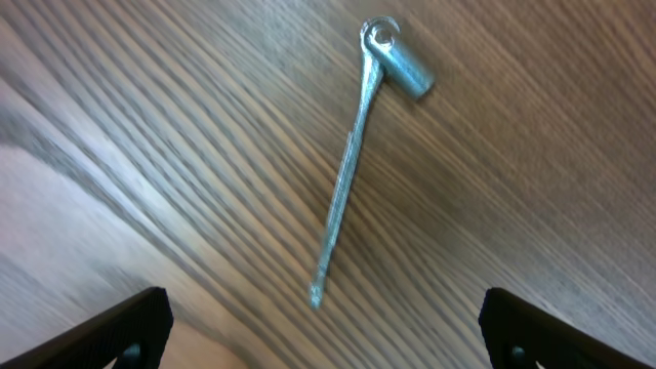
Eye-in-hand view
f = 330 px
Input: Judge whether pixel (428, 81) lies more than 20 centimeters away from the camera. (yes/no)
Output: No
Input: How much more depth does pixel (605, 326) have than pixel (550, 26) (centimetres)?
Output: Around 2.8 centimeters
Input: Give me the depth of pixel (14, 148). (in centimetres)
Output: Around 15.6 centimeters
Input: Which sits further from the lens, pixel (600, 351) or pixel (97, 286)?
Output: Pixel (97, 286)
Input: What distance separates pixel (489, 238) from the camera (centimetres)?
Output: Around 16.2 centimeters
